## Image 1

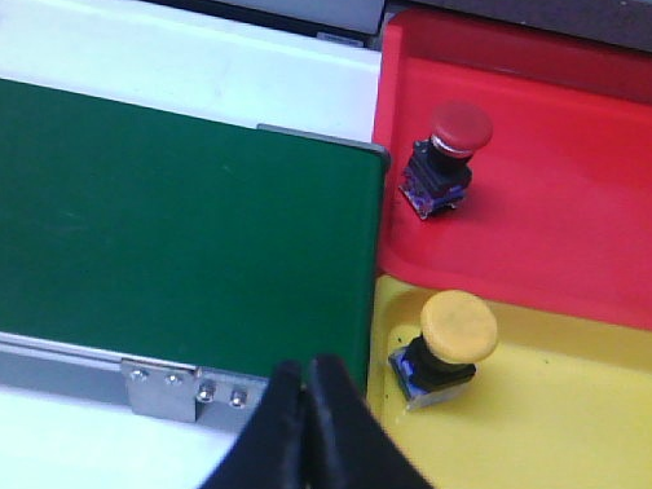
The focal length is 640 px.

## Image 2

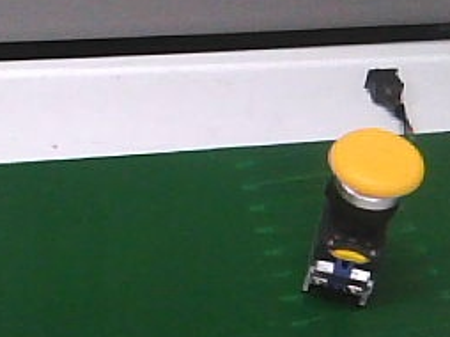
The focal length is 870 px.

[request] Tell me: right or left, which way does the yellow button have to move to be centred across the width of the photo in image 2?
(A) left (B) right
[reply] A
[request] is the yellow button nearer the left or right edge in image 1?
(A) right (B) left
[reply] A
